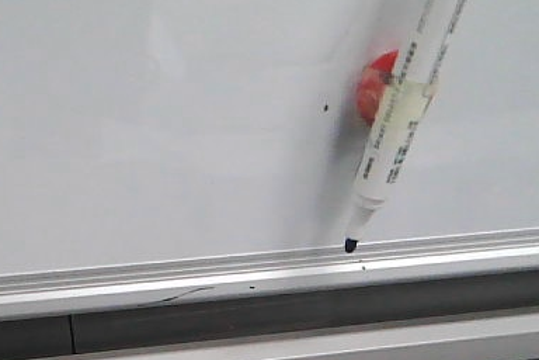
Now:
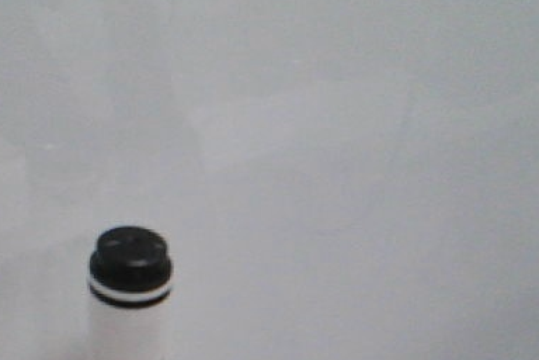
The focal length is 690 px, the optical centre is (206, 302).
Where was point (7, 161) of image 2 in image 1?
out of view
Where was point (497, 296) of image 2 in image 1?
out of view
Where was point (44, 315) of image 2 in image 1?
out of view
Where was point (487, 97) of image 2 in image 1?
out of view
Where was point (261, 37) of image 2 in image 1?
out of view
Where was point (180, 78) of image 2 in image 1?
out of view
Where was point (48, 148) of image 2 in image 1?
out of view
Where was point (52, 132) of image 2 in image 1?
out of view
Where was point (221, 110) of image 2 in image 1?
out of view
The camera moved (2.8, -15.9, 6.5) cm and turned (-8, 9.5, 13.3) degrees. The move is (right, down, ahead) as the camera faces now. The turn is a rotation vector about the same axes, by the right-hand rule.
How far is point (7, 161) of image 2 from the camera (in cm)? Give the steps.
In image 1: out of view, so can't triangulate
Depth ≈ 12.9 cm
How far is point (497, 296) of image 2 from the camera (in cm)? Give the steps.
In image 1: out of view, so can't triangulate
Depth ≈ 23.7 cm
